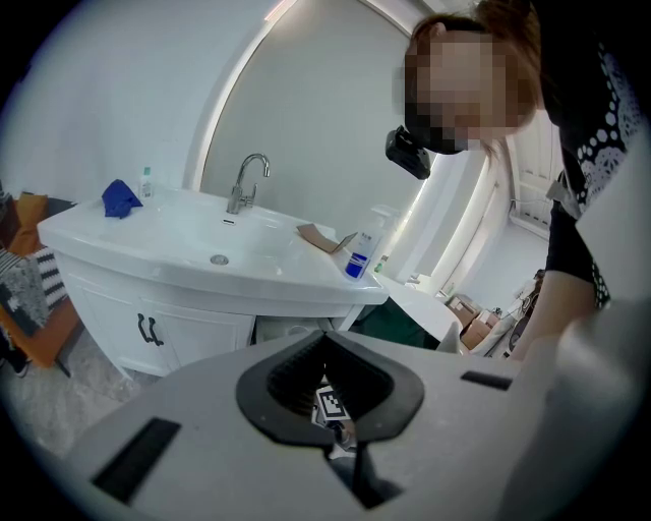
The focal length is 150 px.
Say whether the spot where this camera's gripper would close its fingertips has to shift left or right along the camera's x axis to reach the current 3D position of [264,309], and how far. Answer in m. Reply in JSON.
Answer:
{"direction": "left", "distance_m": 0.156}

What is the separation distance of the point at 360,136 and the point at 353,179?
28.2 centimetres

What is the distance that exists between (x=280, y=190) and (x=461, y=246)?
2.210 metres

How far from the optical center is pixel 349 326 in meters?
0.533

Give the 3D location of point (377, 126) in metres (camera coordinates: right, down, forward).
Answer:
(0.361, -0.870, 0.790)

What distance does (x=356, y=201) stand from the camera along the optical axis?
1022mm

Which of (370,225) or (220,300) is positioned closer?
(220,300)

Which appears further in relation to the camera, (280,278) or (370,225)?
(370,225)

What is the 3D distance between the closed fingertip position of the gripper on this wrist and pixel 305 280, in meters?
0.229

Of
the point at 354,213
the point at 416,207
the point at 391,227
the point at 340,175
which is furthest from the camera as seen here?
the point at 416,207

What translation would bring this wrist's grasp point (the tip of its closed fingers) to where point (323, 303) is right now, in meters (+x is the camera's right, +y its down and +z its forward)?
(-0.005, 0.075, 0.315)

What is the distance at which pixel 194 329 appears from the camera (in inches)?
12.60

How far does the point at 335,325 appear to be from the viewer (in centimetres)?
52.3

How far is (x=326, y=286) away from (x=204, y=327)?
0.344 metres

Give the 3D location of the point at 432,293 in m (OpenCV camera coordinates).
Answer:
(1.525, 0.488, 1.835)

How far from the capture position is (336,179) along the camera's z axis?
35.22 inches

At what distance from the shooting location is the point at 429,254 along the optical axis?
1634 millimetres

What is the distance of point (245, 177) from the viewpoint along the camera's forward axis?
714 mm

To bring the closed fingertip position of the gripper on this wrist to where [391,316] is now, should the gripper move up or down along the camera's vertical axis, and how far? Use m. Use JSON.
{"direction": "down", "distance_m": 0.267}

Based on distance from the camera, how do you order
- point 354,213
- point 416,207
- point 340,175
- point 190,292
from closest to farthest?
1. point 190,292
2. point 340,175
3. point 354,213
4. point 416,207

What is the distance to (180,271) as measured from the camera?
0.703 feet

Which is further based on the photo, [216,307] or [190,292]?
[216,307]

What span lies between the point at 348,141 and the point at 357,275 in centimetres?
83.4

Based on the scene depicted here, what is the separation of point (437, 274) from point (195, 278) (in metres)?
2.413

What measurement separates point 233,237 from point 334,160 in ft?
2.352

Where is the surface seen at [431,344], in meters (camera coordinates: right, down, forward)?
(0.505, 0.400, 0.568)

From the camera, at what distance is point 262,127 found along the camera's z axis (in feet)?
2.028
